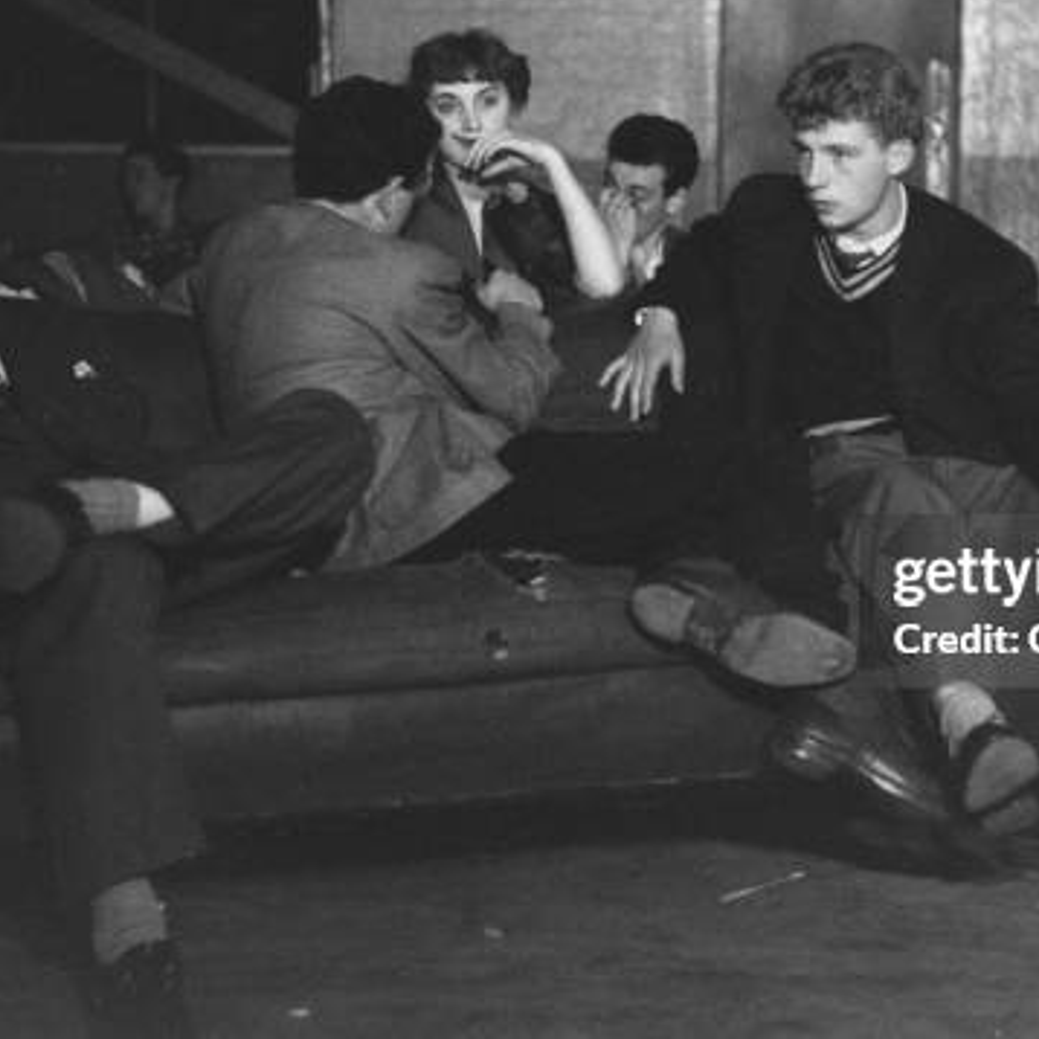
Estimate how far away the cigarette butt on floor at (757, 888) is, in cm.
438.5
